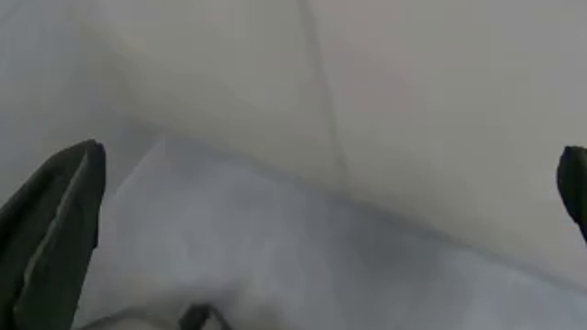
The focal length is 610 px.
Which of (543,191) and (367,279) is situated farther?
(367,279)

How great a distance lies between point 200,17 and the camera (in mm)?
667

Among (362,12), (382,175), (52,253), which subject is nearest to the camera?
(52,253)

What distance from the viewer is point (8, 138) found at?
33.43 inches

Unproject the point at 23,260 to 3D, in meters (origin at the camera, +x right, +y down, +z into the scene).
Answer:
(-0.045, 0.016, 0.100)

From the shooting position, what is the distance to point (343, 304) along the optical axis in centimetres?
87.2

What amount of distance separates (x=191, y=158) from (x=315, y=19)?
0.556 metres

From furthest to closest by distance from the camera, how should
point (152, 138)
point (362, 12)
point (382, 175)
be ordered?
point (152, 138) > point (382, 175) > point (362, 12)

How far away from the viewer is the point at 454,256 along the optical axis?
0.853m

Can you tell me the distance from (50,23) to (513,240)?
0.669 m

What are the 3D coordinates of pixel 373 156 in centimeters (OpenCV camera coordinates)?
(9.5, -0.9, 71.4)

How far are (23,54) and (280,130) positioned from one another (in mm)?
368

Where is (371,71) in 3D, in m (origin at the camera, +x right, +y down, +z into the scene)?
(0.077, -0.091, 0.594)

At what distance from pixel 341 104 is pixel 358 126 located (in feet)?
0.124

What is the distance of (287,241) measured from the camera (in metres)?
0.949

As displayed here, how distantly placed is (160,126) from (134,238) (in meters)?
0.208

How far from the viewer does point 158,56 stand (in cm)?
78.7

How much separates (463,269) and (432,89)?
1.193 feet

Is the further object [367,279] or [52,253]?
[367,279]

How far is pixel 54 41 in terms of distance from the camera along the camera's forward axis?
2.808ft

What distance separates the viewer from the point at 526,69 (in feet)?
1.607

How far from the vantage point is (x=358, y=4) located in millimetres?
529

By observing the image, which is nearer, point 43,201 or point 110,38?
point 43,201
